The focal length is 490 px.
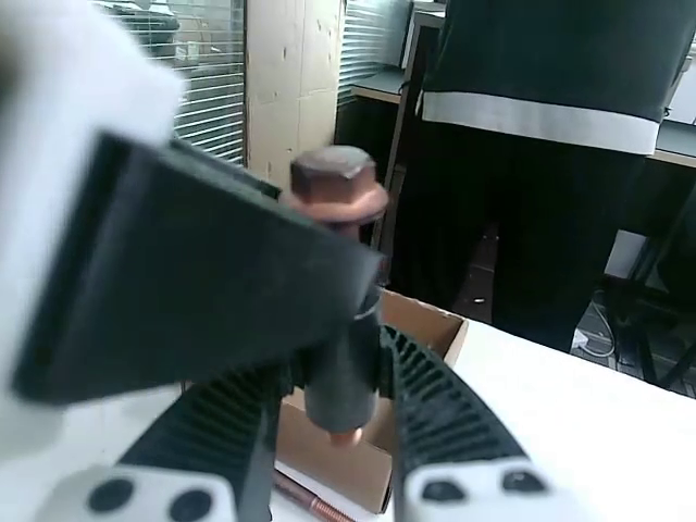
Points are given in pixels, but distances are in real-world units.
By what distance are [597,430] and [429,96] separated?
0.64 meters

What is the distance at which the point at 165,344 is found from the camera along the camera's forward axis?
6.6 cm

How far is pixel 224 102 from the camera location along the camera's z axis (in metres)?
1.08

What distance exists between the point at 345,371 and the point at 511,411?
292 millimetres

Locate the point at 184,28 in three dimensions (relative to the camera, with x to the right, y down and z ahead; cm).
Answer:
(-32.7, -43.8, 92.6)

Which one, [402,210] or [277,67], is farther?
[277,67]

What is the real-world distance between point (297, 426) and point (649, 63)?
711 millimetres

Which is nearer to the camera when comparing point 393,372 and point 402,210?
point 393,372

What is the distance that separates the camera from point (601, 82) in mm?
699

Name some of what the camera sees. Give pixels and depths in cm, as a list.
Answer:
- dark sleeve (338, 409): 13.5 cm

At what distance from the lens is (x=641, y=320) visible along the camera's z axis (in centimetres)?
174.6

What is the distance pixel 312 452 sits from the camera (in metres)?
0.29

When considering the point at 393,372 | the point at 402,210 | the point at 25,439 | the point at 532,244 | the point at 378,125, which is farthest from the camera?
the point at 378,125

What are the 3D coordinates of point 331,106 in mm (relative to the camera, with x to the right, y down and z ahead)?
(-84, -483, 1527)

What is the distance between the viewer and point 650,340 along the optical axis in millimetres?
1651

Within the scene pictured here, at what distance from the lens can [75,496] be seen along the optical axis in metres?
0.07

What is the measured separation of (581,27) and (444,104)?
22.5 cm

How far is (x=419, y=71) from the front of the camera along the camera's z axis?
100.1cm
